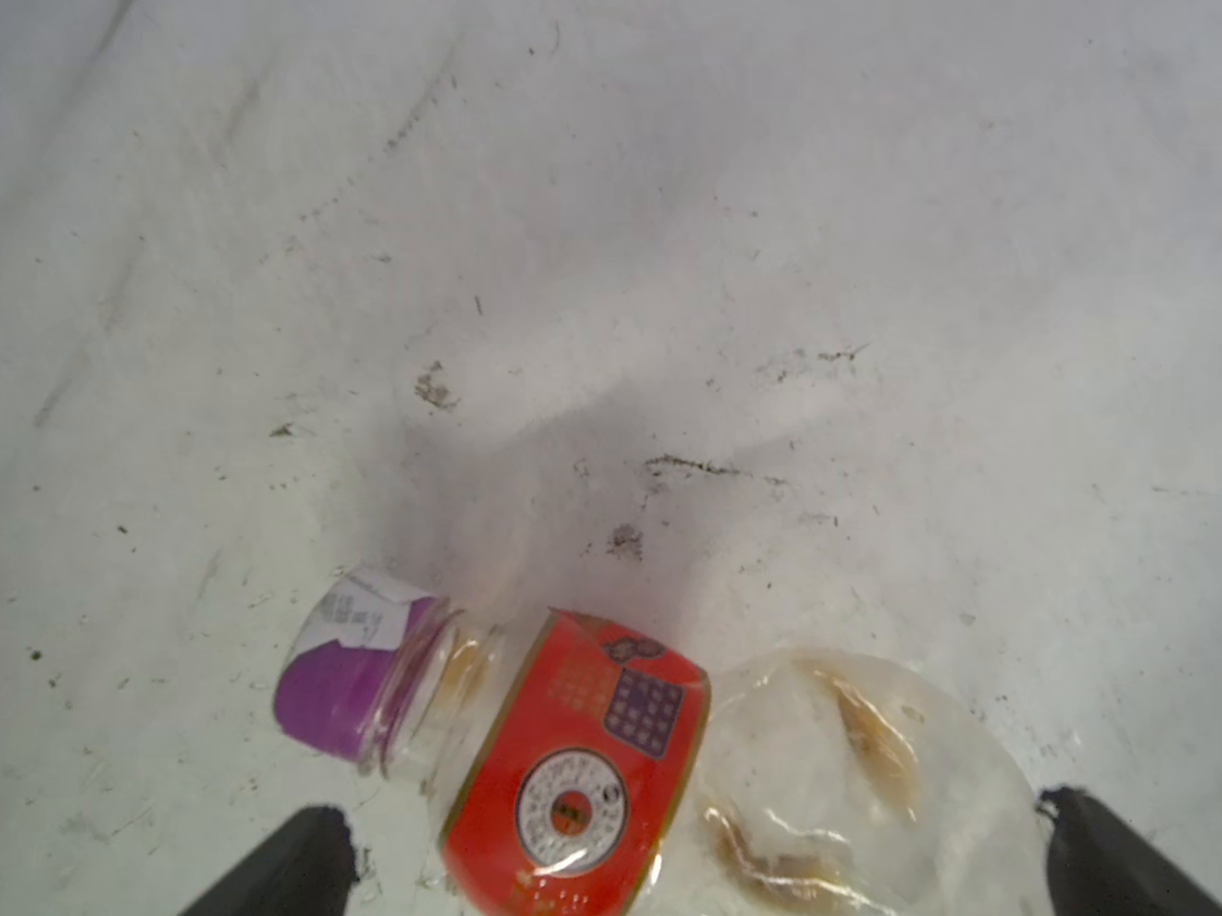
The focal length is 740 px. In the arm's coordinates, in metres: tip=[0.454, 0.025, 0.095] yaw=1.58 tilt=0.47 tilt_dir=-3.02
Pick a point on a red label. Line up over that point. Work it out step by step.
Red label: pixel (565, 805)
Going straight down, the gripper lands at: (693, 709)
Gap right in the image ≈ -0.022 m
Gap up in the image ≈ -0.011 m
Image right, in the arm's axes = (cos(yaw), sin(yaw)) = (cos(1.58), sin(1.58)) = (-0.009, 1.000)
Image up, in the arm's axes = (-sin(yaw), cos(yaw)) = (-1.000, -0.009)
Move = gap right × image right + gap up × image up = -0.022 × (-0.009, 1.000) + (-0.011) × (-1.000, -0.009) = (0.011, -0.022) m
Target = tip + move = (0.454, 0.025) + (0.011, -0.022) = (0.465, 0.003) m
Distance to move = √(0.011² + (-0.022)²) = 0.025 m
Lined up to begin with (within 0.02 m)? 0.025 ≥ 0.02, so no
